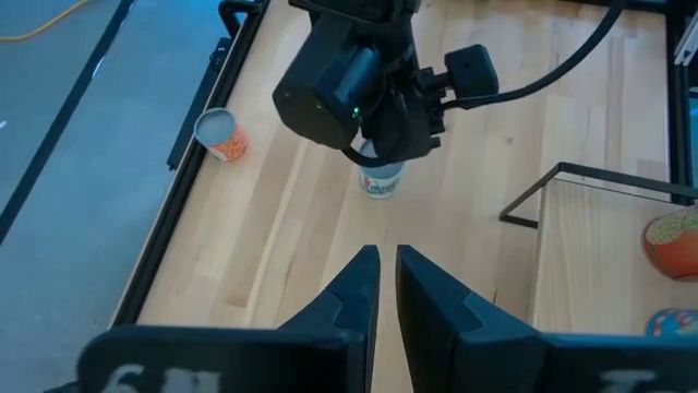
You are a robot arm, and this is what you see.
Tell me the gap between the fingertips and the orange can seen at (670,235). Tell me briefly.
=> 13.9 inches from the fingertips.
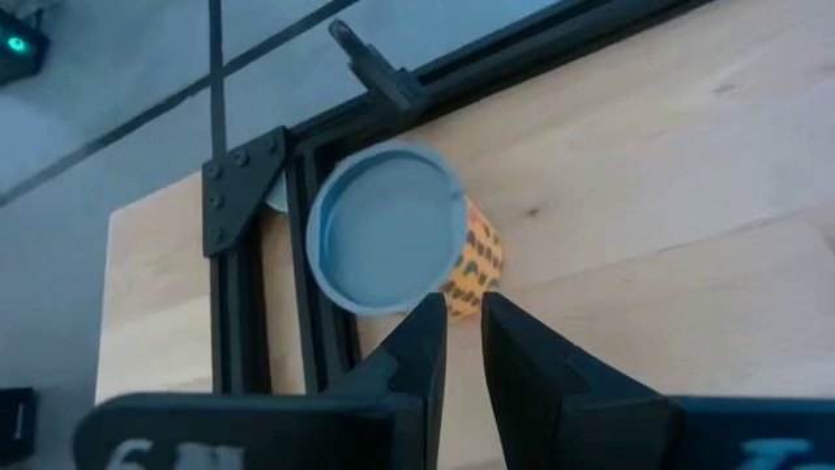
Tell me the gap between the fingertips and the black frame rail seen at (410,97). Tell me briefly.
=> 5.0 inches from the fingertips.
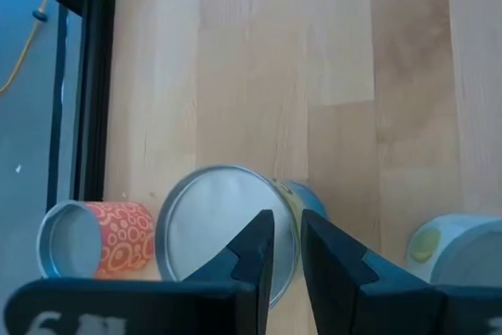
Tell me the gap between the fingertips and the orange-patterned can seen at (95,237). Tell me briefly.
=> 6.4 inches from the fingertips.
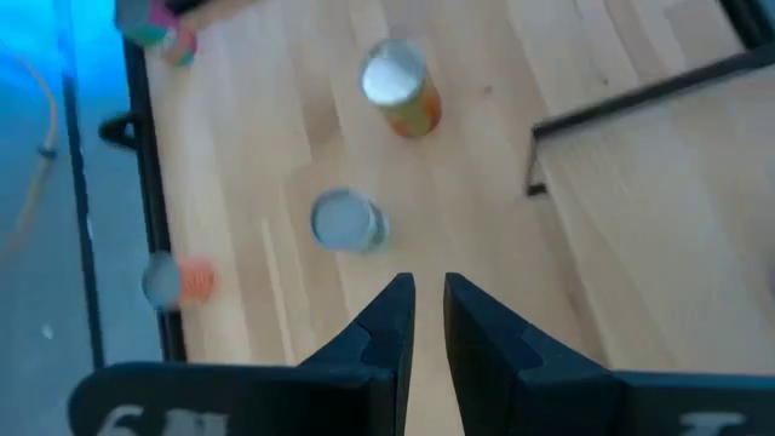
Tell me the gap between the fingertips and the can seen at (396,82). Tell me briefly.
=> 12.3 inches from the fingertips.
